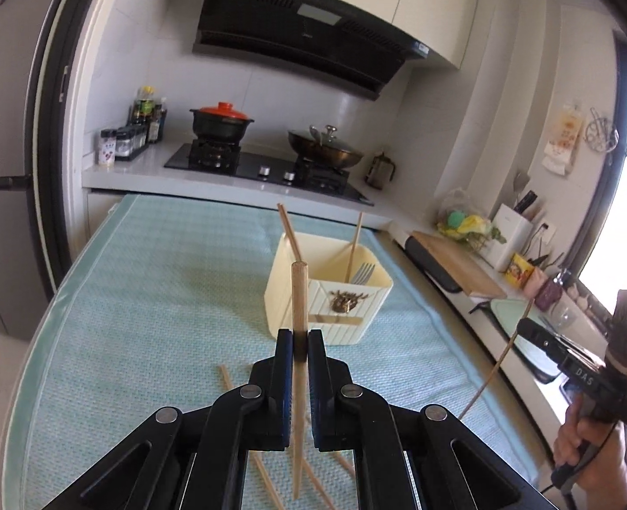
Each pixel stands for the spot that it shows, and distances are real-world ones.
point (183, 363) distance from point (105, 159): 0.684 meters
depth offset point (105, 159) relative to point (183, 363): 0.295 meters
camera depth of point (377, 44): 0.875 meters
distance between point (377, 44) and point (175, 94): 0.899 meters
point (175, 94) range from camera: 0.949 meters
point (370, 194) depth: 1.175 meters
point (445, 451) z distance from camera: 0.044 meters
